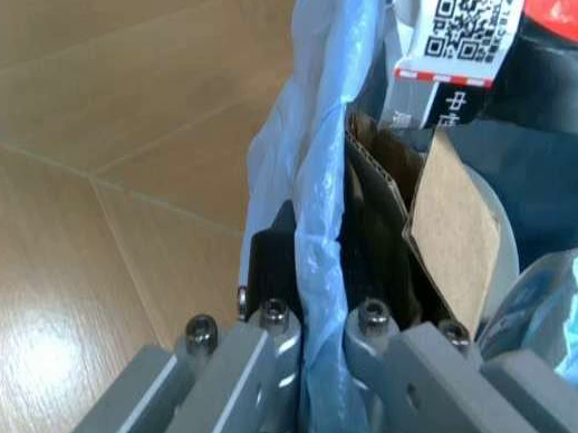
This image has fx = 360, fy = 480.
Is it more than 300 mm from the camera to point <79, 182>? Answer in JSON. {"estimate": true}
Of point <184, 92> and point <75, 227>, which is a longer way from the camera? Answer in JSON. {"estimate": "point <184, 92>"}
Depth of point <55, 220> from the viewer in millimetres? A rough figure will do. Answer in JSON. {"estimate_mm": 390}
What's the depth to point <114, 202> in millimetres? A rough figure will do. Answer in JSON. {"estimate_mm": 420}
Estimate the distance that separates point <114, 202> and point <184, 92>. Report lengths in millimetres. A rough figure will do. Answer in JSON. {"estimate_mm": 155}
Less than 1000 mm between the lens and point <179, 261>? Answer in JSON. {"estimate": true}
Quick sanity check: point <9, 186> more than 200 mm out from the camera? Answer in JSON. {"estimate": true}
